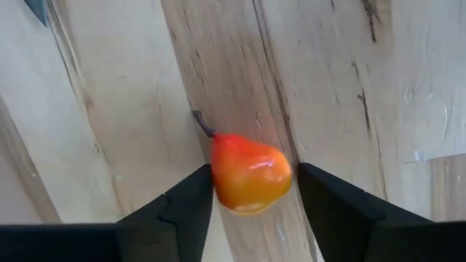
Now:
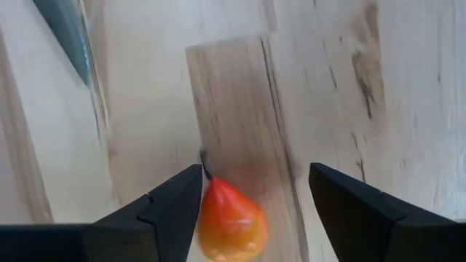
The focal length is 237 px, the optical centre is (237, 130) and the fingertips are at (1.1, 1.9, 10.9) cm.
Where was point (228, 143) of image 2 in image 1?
[212, 84]
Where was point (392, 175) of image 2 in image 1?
[397, 106]
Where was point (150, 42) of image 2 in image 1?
out of view
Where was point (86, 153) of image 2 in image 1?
[61, 105]
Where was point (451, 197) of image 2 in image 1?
[465, 127]
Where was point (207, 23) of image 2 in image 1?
out of view
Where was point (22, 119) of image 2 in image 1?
out of view
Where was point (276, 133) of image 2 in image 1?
[265, 66]
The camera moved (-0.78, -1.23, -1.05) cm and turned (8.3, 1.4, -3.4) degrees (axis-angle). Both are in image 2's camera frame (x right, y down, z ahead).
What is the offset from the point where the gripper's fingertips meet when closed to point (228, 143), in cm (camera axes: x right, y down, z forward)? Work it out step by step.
In image 1: (212, 84)
Lens distortion: small
With the camera's turn undone = (212, 84) rotated by (-8.3, -1.4, 3.4) degrees = (208, 117)
Shift in y = 117 − 143 = -26 px
Pixels from centre = 117 − 130 = -13 px
Depth = (focal length × move down − pixels from centre × move ahead) ÷ shift = (237 × (-1.23) − (-13) × (-1.05)) ÷ (-26) = (-291.51 − 13.65) ÷ (-26) = -305.16 ÷ (-26) = 11.7 cm
Right of the camera = (x − centre x) × depth ÷ focal length = (228 − 237) × 11.7 ÷ 237 = -0.4 cm
Down from the camera = (y − centre y) × depth ÷ focal length = (143 − 130) × 11.7 ÷ 237 = 0.6 cm
From the fingertips = (right, down, depth) − fingertips = (-0.4, 0.6, 11.7) − (1.1, 1.9, 10.9) = (-1.5, -1.3, 0.8) cm
Between the fingers? maybe
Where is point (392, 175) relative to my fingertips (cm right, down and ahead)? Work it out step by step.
In image 1: (397, 106)
Lens distortion: small
With the camera's turn undone = (397, 106) rotated by (-8.3, -1.4, 3.4) degrees = (389, 150)
Shift in y = 150 − 175 = -25 px
Pixels from centre = 150 − 130 = 20 px
Depth = (focal length × move down − pixels from centre × move ahead) ÷ shift = (237 × (-1.23) − 20 × (-1.05)) ÷ (-25) = (-291.51 − (-21)) ÷ (-25) = -270.51 ÷ (-25) = 10.8 cm
Right of the camera = (x − centre x) × depth ÷ focal length = (392 − 237) × 10.8 ÷ 237 = 7.1 cm
Down from the camera = (y − centre y) × depth ÷ focal length = (175 − 130) × 10.8 ÷ 237 = 2.1 cm
From the fingertips = (right, down, depth) − fingertips = (7.1, 2.1, 10.8) − (1.1, 1.9, 10.9) = (6.0, 0.2, -0.1) cm
Between the fingers? no
